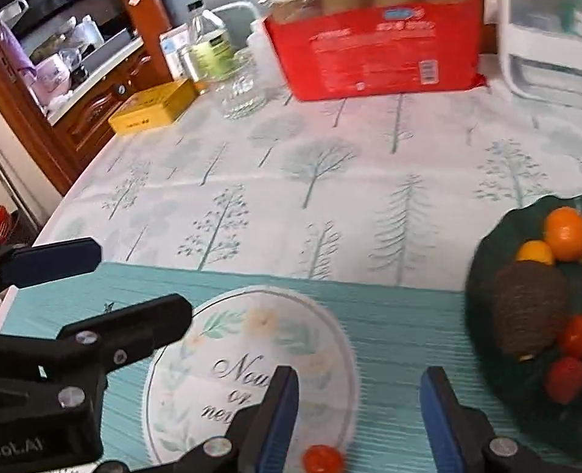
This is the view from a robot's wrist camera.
| distance to the spot at (278, 8) minus distance to the spot at (499, 372) (cm) | 23 |
| distance to the spot at (117, 237) minus distance to the spot at (461, 238) (cm) | 18 |
| distance to the spot at (343, 349) minus distance to the spot at (501, 349) (cm) | 7 |
| depth of the spot at (371, 472) (cm) | 21 |
| Euclidean the spot at (343, 349)–the spot at (278, 8) (cm) | 43 |
